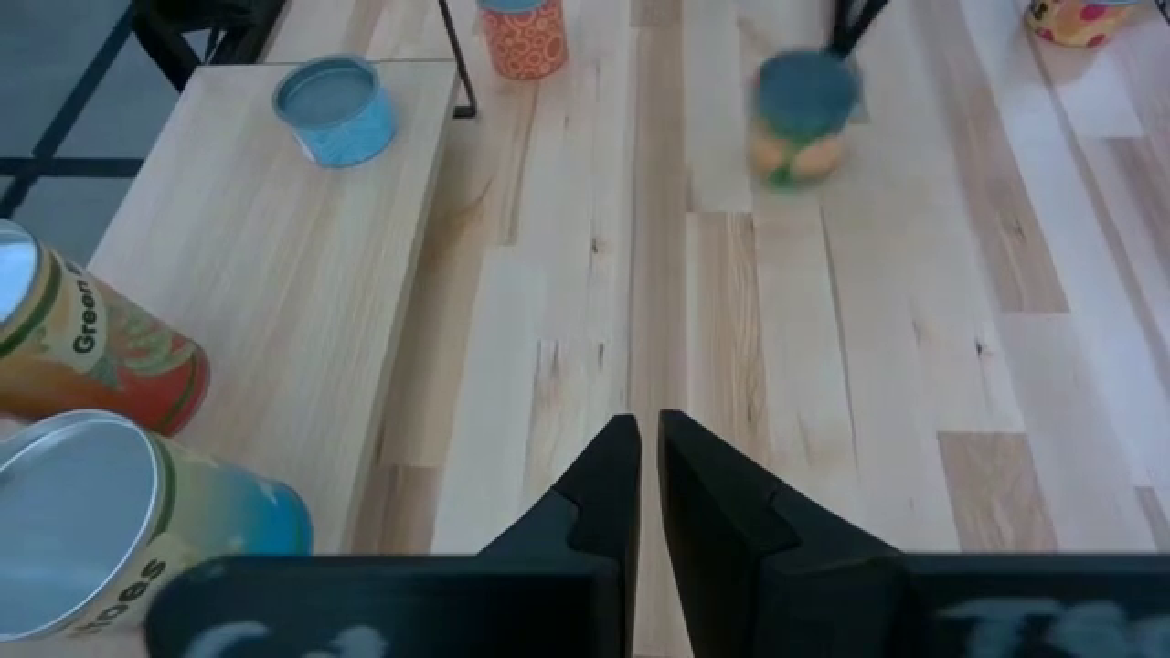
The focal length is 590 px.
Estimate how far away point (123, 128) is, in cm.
161.4
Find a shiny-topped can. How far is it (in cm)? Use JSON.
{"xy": [92, 355], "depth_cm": 24.1}
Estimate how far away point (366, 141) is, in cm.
36.7
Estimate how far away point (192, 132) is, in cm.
39.8
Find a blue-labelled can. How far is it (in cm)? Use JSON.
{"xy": [331, 99], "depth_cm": 36.1}
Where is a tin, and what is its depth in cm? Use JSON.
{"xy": [123, 509], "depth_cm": 18.3}
